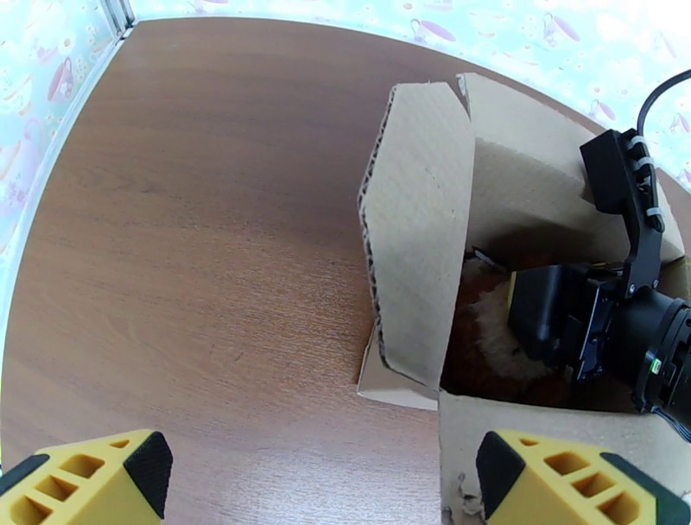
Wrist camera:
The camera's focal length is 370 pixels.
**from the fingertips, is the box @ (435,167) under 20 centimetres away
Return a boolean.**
True

